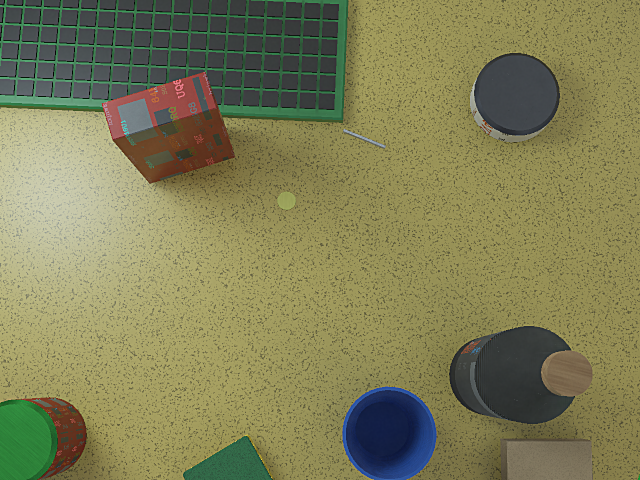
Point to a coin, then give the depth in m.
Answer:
(286,200), 0.934 m

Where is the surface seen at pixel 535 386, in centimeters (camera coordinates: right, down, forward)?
(15.2, 10.3, 65.7)

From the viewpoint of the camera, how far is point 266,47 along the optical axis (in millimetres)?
943

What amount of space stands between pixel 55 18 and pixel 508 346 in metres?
0.567

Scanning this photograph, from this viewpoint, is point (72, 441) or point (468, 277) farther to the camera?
point (468, 277)

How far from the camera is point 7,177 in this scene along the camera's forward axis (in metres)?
0.940

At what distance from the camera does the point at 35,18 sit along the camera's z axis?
3.108 ft

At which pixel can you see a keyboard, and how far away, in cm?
[174,43], 94.3 cm

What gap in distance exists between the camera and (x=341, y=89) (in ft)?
3.082

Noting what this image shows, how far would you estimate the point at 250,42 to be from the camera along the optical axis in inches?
37.15

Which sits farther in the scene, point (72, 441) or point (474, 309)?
point (474, 309)

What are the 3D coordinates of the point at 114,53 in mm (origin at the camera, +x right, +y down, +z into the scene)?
(-208, -189, 942)

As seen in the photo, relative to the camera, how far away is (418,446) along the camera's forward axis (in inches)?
33.31

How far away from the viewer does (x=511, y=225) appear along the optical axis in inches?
36.73

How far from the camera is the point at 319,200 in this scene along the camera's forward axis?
937 mm

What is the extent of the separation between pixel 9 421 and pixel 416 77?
1.681 feet

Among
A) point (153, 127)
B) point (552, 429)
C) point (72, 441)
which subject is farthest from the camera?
point (552, 429)

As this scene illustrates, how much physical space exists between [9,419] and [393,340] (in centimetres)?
36.3

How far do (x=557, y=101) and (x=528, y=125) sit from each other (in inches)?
1.53
